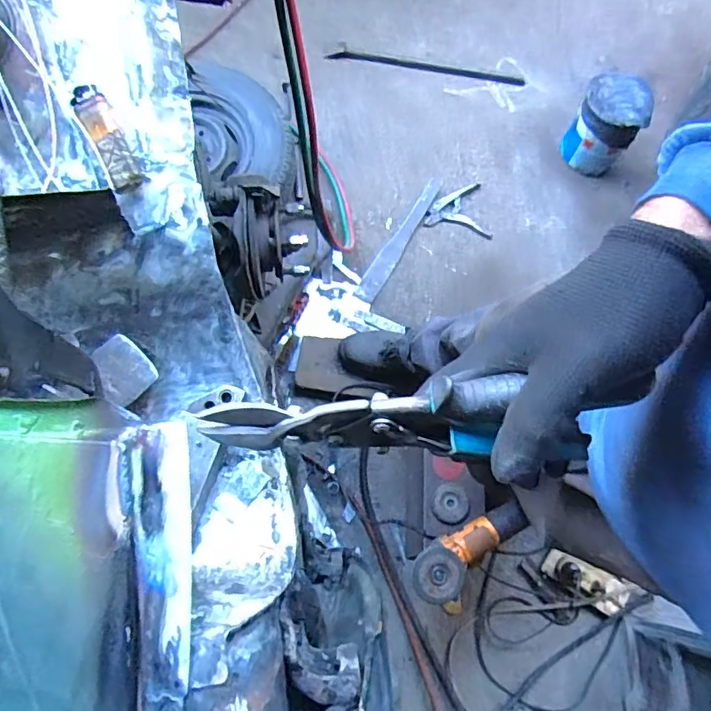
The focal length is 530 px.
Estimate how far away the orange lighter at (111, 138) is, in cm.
38.2
